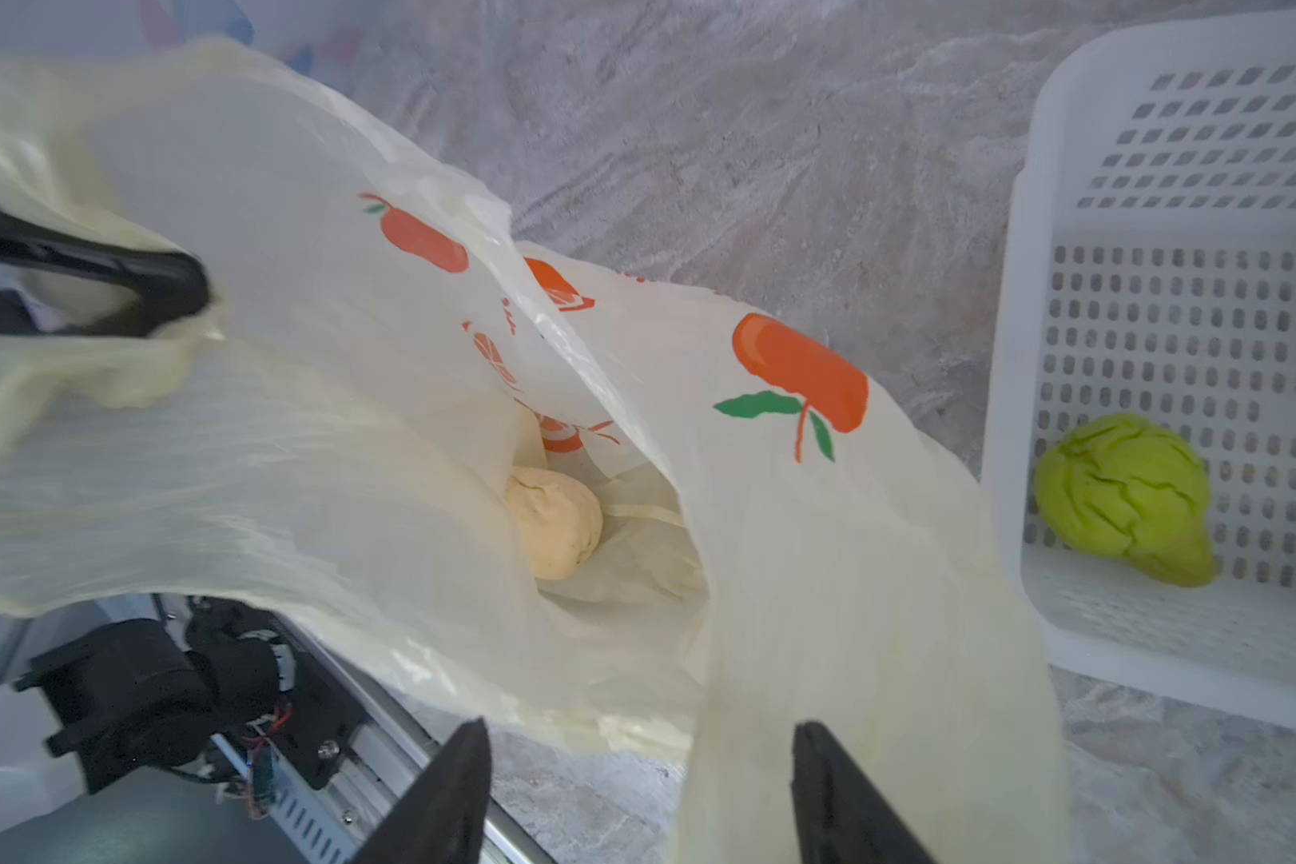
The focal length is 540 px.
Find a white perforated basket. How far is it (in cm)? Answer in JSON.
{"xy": [1238, 164], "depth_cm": 27.4}
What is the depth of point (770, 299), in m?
0.379
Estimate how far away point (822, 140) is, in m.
0.382
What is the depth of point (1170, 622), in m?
0.256
